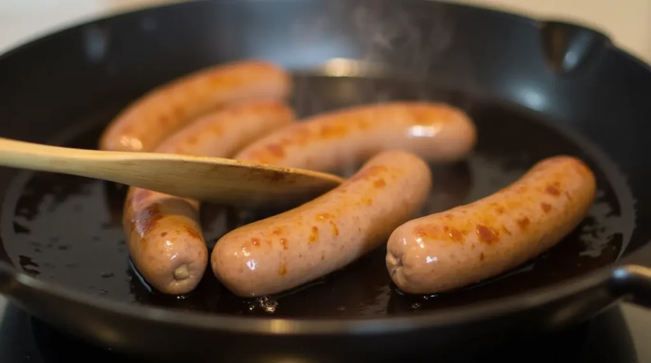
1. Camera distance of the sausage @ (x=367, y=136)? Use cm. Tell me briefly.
I'd estimate 47.2 centimetres.
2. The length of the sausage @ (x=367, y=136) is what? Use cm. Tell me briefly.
11.3 centimetres end to end.
